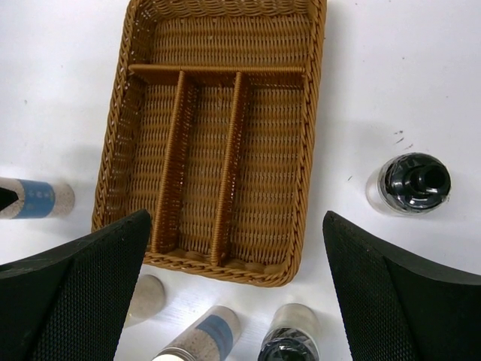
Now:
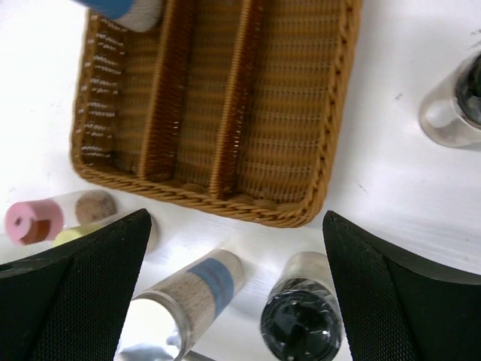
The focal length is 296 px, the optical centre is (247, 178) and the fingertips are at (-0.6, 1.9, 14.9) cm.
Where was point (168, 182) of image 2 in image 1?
[175, 252]
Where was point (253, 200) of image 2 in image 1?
[245, 263]
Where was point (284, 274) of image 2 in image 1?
[273, 324]
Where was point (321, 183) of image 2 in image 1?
[296, 251]
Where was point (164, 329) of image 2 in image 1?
out of view
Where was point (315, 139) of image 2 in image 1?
[290, 212]
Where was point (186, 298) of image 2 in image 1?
[198, 351]
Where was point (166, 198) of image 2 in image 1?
[174, 267]
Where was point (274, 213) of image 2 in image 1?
[262, 275]
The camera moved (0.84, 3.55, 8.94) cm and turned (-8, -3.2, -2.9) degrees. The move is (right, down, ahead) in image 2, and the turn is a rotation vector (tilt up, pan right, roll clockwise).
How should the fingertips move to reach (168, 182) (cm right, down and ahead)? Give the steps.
In image 1: (175, 252)
Lens distortion: small
With the camera's turn undone = (175, 252) rotated by (8, 3.2, 2.9) degrees = (191, 206)
Shift in y = 206 - 182 = 24 px
Pixels from centre = 206 - 178 = 28 px
Depth = (focal length * move down - pixels from centre * move ahead) / shift = (296 * 3.55 - 28 * 8.94) / 24 = (1050.8 - 250.32) / 24 = 800.48 / 24 = 33.4 cm
Right of the camera = (x - centre x) * depth / focal length = (168 - 247) * 33.4 / 296 = -8.9 cm
Down from the camera = (y - centre y) * depth / focal length = (182 - 178) * 33.4 / 296 = 0.5 cm
From the fingertips = (right, down, depth) - fingertips = (-8.9, 0.5, 33.4) - (-0.6, 1.9, 14.9) = (-8.3, -1.4, 18.5) cm
Would the fingertips close on that exact spot? no
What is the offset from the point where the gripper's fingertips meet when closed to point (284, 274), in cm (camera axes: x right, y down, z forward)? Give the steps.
In image 1: (273, 324)
Lens distortion: small
With the camera's turn undone = (273, 324) rotated by (8, 3.2, 2.9) degrees = (282, 278)
Shift in y = 278 - 274 = 4 px, too small to triangulate
Depth by eye: about 27.5 cm
Right of the camera = (x - centre x) * depth / focal length = (284 - 247) * 27.5 / 296 = 3.4 cm
Down from the camera = (y - centre y) * depth / focal length = (274 - 178) * 27.5 / 296 = 8.9 cm
From the fingertips = (right, down, depth) - fingertips = (3.4, 8.9, 27.5) - (-0.6, 1.9, 14.9) = (4.0, 7.0, 12.6) cm
Would the fingertips close on that exact spot? no
